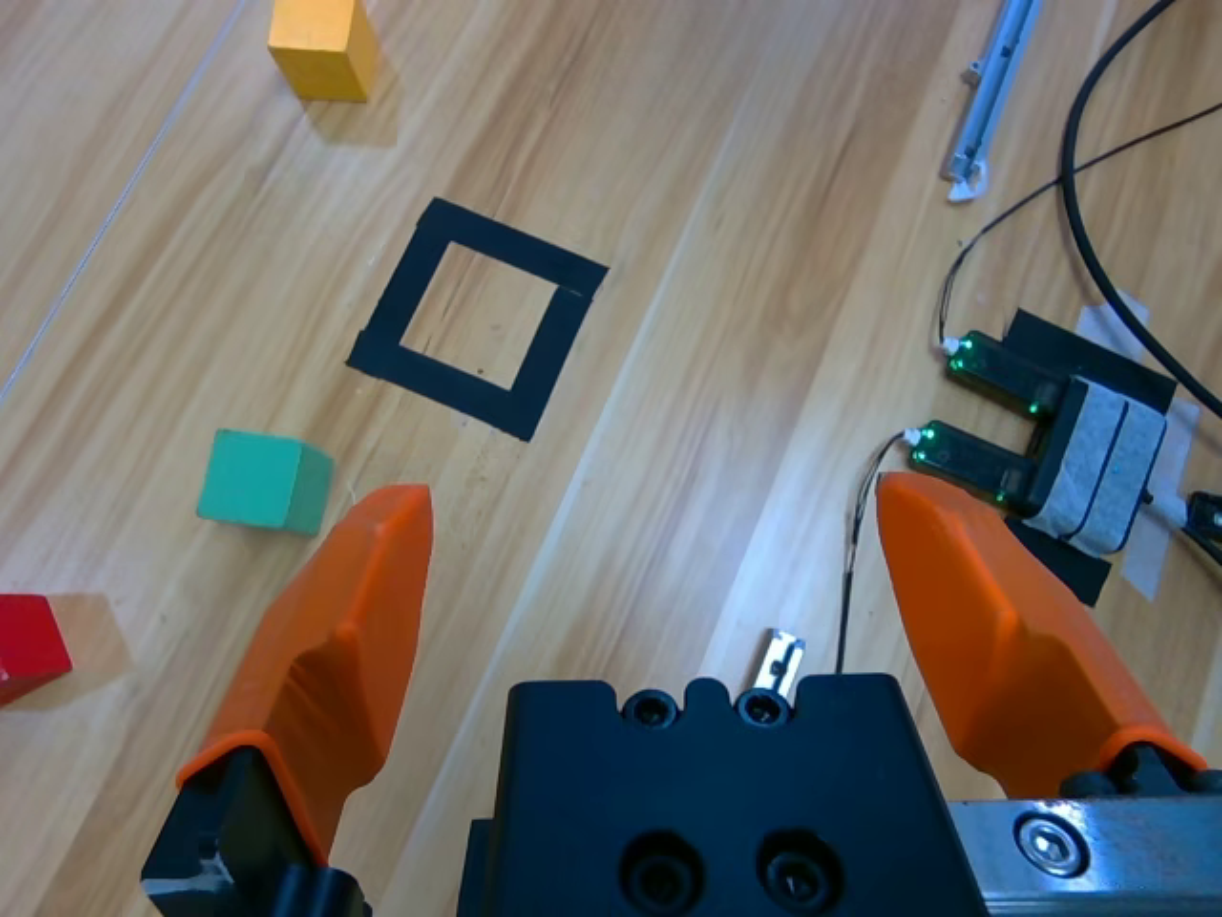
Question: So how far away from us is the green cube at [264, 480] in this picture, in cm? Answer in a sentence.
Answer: From the lens, the green cube at [264, 480] is about 33 centimeters away.

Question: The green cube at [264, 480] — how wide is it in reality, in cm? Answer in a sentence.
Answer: The physical width of the green cube at [264, 480] comes out to 6 centimeters.

